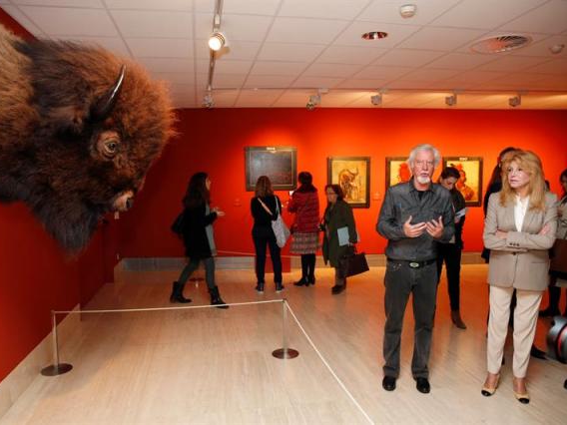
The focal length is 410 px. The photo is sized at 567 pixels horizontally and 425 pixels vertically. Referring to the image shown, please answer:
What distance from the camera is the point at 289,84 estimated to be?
273 inches

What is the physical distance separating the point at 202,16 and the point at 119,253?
623cm

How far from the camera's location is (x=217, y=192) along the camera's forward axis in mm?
9075

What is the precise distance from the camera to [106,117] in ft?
3.00

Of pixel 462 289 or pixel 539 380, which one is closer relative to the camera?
pixel 539 380

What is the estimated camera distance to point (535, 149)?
9.94 m

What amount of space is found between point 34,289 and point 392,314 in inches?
137

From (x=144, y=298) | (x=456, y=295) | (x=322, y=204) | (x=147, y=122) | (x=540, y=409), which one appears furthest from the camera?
(x=322, y=204)

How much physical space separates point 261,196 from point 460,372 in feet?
13.0

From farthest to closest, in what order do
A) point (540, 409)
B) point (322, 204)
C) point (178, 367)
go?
1. point (322, 204)
2. point (178, 367)
3. point (540, 409)

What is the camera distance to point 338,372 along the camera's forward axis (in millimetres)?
4066

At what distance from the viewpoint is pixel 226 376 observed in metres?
3.98

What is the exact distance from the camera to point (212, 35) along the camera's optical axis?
4.20 meters

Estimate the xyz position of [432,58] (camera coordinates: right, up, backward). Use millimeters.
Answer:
(2045, 2117, -5619)

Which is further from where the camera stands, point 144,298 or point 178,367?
point 144,298

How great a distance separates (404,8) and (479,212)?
7.14m

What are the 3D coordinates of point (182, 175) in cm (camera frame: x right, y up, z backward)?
(-227, 84, -903)

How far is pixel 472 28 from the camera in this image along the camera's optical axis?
4.53 metres

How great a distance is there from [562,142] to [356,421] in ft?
32.1

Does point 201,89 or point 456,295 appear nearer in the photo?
point 456,295

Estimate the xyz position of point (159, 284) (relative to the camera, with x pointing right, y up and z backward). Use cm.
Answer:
(-241, -140, -780)

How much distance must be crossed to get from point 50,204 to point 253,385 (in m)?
3.26

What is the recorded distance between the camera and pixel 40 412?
3.30 m
